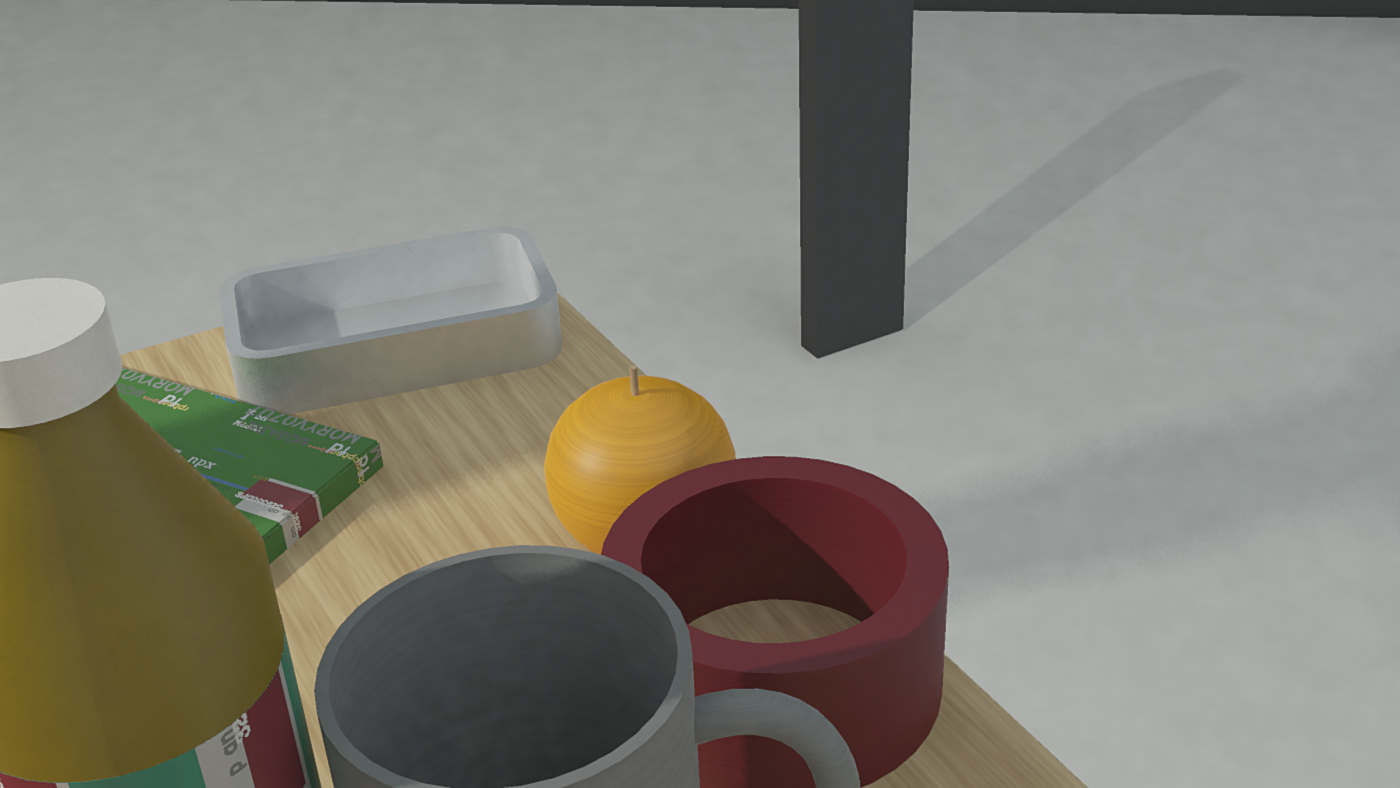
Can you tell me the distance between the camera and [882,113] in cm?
204.0

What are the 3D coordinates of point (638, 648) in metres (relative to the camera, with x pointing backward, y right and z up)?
(-0.373, -0.014, -0.059)

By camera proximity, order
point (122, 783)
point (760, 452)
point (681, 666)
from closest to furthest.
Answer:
point (122, 783) < point (681, 666) < point (760, 452)

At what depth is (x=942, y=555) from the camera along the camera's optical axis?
45.3cm

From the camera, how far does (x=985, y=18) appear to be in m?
3.305

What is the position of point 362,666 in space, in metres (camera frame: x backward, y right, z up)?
(-0.359, -0.076, -0.061)

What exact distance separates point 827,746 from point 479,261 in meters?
0.388

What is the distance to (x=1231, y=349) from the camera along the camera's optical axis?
2.161m

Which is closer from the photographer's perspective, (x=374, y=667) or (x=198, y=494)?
(x=198, y=494)

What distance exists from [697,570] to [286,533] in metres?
0.148

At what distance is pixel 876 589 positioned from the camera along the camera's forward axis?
1.606 ft

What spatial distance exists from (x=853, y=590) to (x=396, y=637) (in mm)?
177

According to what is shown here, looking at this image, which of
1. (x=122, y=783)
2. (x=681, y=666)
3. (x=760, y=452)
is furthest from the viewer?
(x=760, y=452)

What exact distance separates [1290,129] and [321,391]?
2.490 m

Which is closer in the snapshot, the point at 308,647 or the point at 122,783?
the point at 122,783

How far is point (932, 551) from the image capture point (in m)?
0.455

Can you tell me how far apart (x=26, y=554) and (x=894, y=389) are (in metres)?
1.867

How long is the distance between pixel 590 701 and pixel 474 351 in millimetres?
261

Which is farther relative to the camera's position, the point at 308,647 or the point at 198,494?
the point at 308,647

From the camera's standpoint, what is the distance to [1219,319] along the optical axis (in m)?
2.230

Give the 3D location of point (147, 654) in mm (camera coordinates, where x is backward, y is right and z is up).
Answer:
(-288, -99, -47)

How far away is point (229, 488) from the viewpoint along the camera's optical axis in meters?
0.559

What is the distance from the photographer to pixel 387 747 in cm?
37.6
